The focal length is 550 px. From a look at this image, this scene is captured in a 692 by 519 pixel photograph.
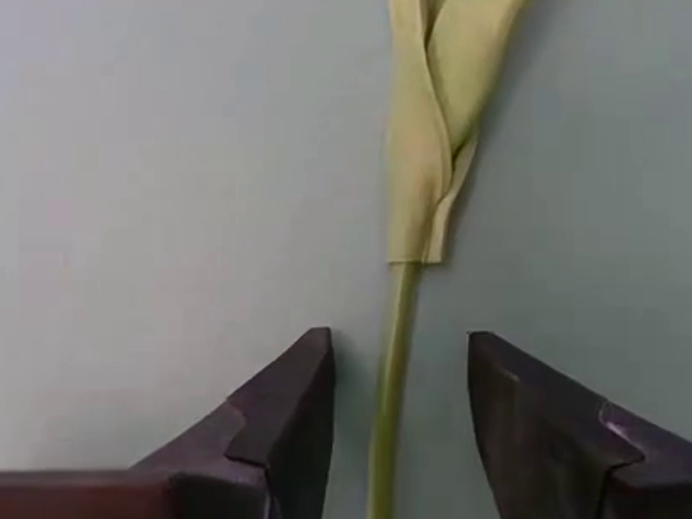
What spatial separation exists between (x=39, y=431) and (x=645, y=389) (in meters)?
0.114

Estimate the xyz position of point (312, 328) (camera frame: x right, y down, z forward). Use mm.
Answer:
(-6, 13, 105)

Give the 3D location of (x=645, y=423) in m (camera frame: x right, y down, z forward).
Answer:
(0.038, 0.021, 0.068)

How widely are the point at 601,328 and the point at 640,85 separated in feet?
0.172

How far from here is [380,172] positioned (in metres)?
0.110

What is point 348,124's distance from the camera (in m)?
0.112

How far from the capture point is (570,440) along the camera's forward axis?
0.213ft

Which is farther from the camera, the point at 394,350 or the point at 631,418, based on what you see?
the point at 394,350

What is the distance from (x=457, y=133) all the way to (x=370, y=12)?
33 millimetres

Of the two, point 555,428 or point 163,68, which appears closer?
point 555,428

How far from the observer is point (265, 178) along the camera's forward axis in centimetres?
10.9

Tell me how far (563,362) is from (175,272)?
7.7 centimetres

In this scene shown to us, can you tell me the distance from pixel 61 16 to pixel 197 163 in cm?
4.3

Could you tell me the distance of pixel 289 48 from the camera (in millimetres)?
114

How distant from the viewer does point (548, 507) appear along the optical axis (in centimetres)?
7.1

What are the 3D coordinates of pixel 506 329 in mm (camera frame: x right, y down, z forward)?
(31, 14, 106)

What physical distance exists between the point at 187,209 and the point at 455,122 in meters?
0.055

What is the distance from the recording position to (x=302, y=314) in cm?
10.5

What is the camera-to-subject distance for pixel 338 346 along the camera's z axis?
0.104 m

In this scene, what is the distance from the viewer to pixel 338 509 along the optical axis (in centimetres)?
9.9
